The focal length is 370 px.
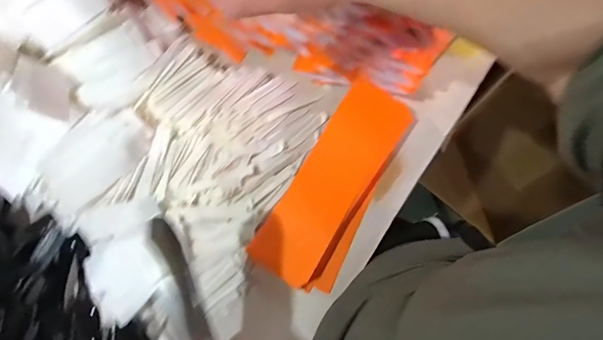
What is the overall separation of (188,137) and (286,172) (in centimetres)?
14.2

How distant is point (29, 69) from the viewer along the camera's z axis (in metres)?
0.46

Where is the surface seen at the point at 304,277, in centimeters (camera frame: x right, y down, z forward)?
(0.3, 13.2, 45.9)

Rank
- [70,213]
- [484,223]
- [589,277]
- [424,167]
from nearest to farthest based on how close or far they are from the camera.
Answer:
[589,277]
[70,213]
[424,167]
[484,223]

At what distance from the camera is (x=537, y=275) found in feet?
0.75

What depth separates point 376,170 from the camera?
1.649ft

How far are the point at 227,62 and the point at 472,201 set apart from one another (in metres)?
0.85

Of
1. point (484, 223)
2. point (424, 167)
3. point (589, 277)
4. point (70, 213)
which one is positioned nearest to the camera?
point (589, 277)

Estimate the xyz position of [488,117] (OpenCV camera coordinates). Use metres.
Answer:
(0.525, -0.148, 1.049)

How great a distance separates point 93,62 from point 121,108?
0.08 m

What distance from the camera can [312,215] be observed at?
1.568 feet

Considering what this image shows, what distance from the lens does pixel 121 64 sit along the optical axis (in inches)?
19.71

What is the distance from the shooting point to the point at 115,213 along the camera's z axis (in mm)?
478

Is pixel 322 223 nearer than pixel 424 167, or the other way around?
pixel 322 223

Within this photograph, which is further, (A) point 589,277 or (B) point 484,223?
(B) point 484,223

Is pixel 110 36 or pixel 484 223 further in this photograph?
pixel 484 223

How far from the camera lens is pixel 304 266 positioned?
1.516 feet

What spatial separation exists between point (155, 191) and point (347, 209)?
9.72 inches

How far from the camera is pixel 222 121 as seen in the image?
0.51 meters

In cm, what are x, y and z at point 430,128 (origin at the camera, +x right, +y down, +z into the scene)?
(18.5, -6.0, 53.8)

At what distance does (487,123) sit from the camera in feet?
3.47

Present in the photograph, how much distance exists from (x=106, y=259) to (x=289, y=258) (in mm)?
233

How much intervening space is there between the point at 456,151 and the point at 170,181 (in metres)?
0.87
